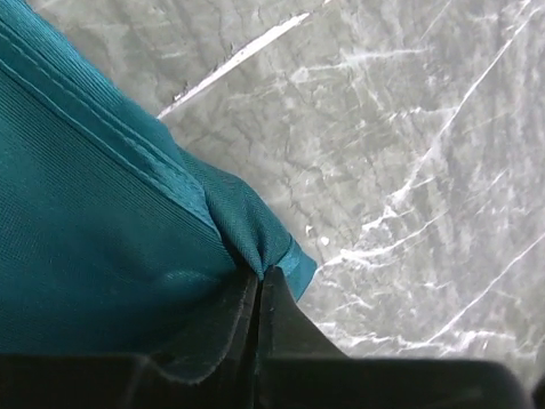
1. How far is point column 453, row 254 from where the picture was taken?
roughly 24.6 cm
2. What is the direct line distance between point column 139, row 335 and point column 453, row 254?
roughly 18.1 cm
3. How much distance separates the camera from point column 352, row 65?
roughly 16.6 cm
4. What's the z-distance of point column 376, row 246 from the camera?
roughly 20.2 cm
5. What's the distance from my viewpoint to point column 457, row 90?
roughly 20.9 cm
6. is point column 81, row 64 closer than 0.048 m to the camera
no
